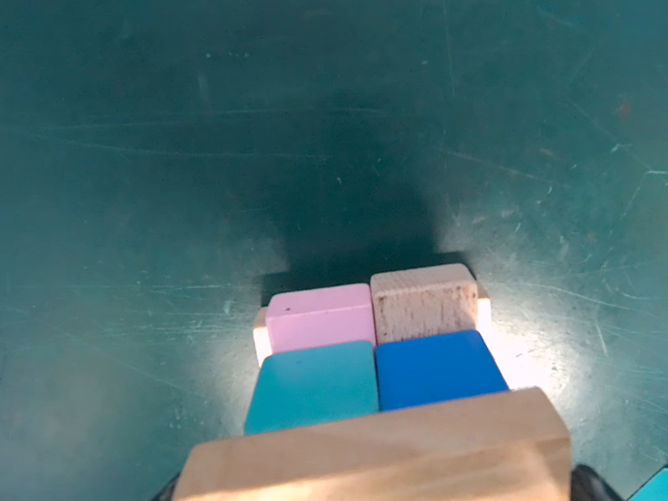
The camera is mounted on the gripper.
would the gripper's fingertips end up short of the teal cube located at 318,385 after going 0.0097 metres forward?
yes
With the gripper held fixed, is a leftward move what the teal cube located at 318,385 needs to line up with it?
no
